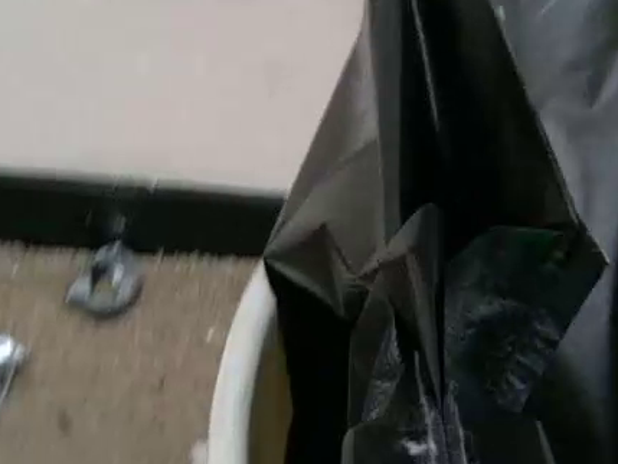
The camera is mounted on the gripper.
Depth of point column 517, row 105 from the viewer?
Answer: Roughly 14.4 centimetres.
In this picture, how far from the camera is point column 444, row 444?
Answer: About 12.3 centimetres from the camera.
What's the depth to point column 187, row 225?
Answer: Roughly 61.7 centimetres.
